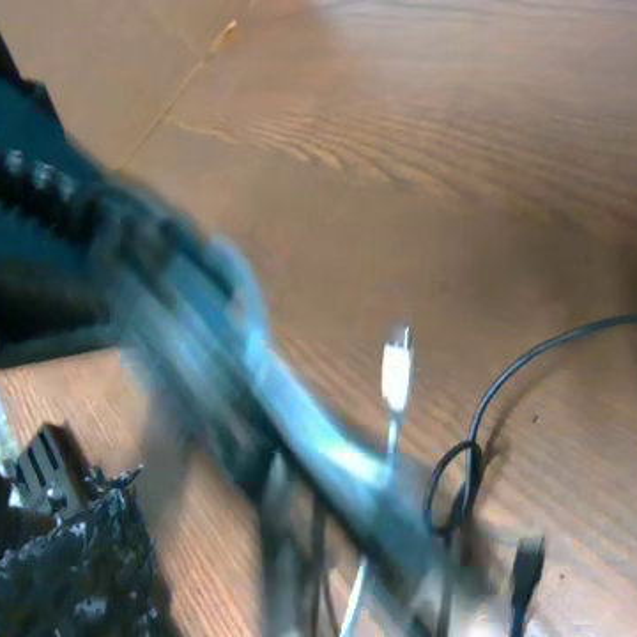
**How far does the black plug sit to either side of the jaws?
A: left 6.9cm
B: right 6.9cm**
B

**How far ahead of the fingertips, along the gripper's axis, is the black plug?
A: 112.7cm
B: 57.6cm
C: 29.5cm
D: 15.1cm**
D

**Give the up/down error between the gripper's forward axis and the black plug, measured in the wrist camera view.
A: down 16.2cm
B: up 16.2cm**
A

